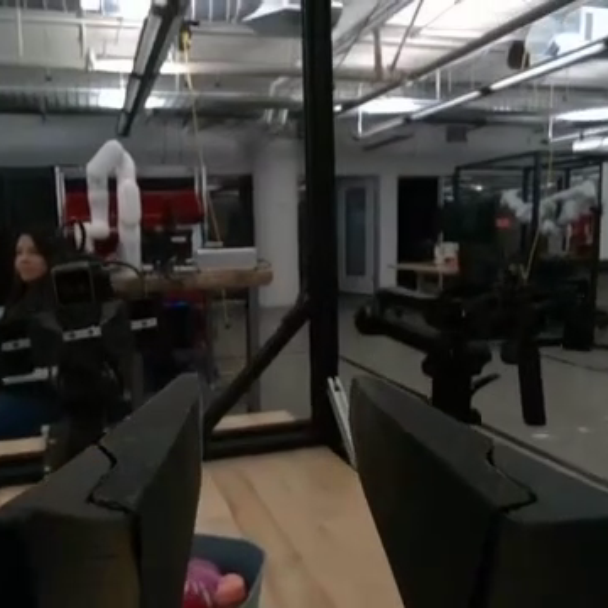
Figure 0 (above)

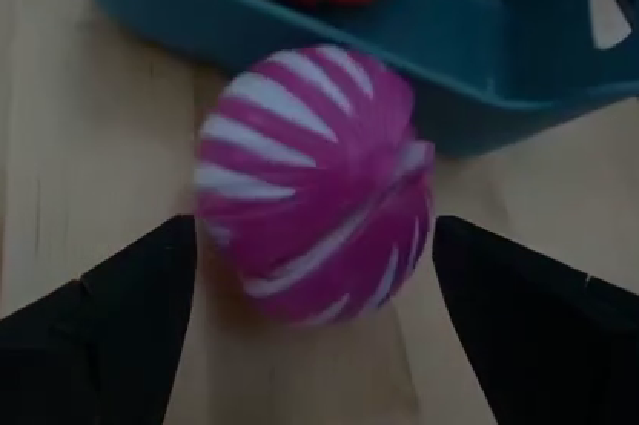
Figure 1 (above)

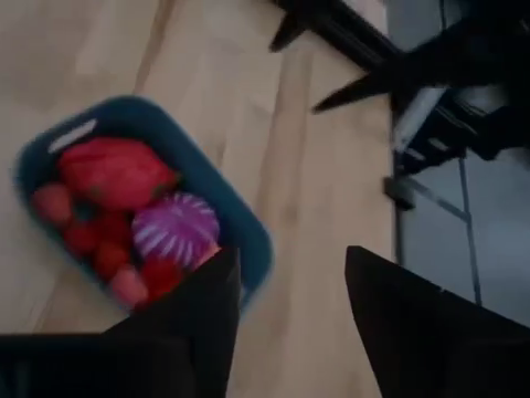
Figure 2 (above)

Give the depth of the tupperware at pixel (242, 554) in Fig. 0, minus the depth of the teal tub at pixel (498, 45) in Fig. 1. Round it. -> 30 cm
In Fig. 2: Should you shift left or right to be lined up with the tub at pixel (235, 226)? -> Left
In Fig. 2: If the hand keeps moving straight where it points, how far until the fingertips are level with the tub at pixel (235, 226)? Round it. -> 15 cm
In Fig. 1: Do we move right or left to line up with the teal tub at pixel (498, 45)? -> Right
